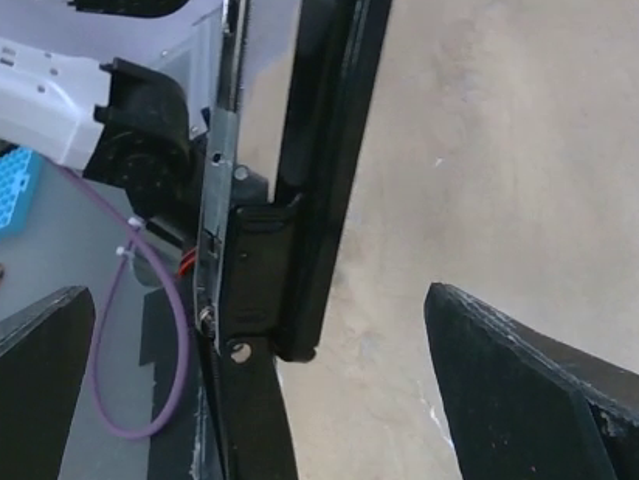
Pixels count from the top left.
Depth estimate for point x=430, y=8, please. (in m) 0.501 m
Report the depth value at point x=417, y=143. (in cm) 44.4 cm
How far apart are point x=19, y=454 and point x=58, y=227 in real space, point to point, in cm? 60.8 cm
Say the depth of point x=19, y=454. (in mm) 102 mm
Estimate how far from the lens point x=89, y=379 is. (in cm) 51.2 cm
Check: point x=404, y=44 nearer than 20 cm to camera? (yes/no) No
